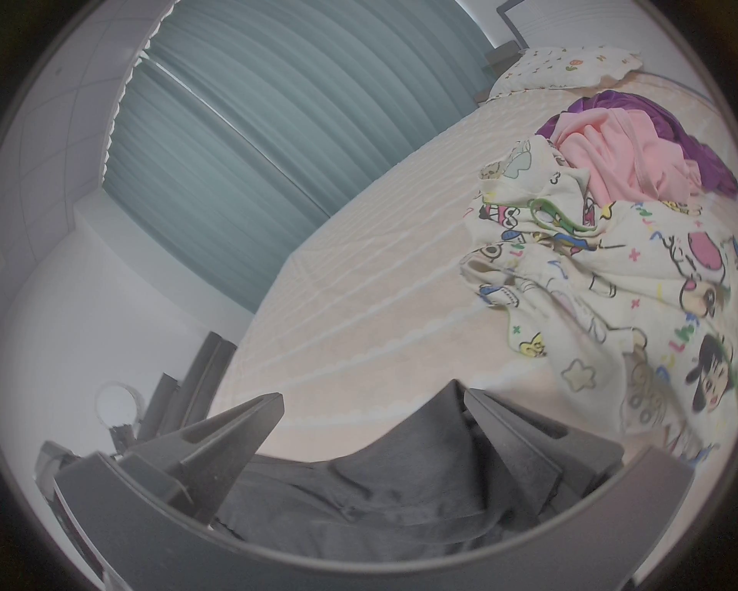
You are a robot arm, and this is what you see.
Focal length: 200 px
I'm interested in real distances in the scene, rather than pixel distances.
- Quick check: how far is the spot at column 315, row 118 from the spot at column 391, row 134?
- Best guess: 52.2 cm.
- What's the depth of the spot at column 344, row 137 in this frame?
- That's 111.8 cm.
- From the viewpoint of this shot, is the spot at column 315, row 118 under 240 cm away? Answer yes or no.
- Yes
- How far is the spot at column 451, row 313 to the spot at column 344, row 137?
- They're about 143.4 cm apart.
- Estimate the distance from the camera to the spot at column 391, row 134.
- The spot at column 391, row 134 sits about 109.7 cm away.
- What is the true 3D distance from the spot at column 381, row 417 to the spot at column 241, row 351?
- Around 78.9 cm, point to point.
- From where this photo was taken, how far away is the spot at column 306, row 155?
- I'd estimate 119.6 cm.
